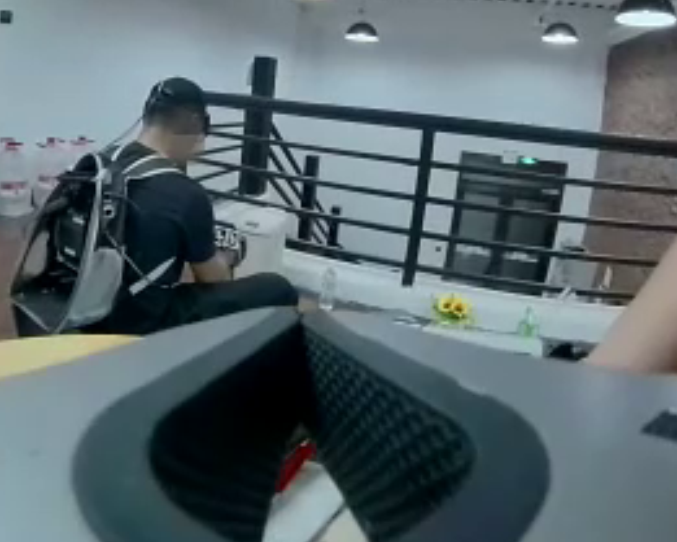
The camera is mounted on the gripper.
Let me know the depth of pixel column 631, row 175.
Around 7.26 metres.
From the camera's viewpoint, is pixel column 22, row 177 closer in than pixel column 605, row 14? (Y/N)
Y.
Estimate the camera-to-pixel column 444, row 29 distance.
Around 6.46 metres.
